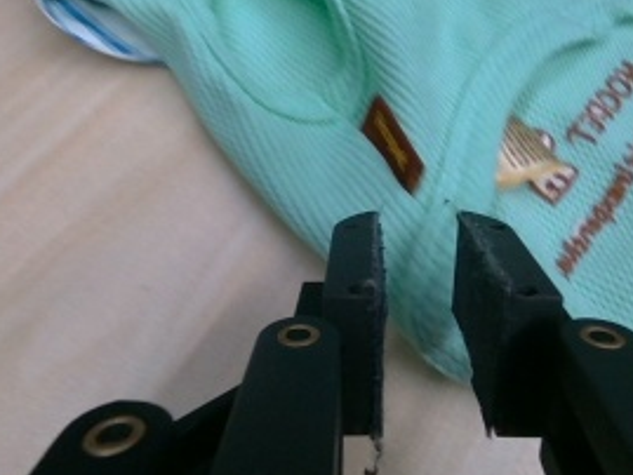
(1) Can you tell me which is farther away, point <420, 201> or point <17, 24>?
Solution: point <17, 24>
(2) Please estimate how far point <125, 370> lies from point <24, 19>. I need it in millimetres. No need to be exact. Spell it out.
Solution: one hundred twenty millimetres
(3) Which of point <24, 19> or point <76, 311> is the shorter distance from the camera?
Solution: point <76, 311>
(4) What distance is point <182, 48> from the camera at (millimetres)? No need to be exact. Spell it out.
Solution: one hundred fifty-three millimetres
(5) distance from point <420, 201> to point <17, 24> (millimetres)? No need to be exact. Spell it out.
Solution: one hundred forty-five millimetres
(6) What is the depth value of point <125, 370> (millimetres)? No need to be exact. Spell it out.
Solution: one hundred thirty-six millimetres
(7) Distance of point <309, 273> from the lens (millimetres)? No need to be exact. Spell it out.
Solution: one hundred forty-three millimetres
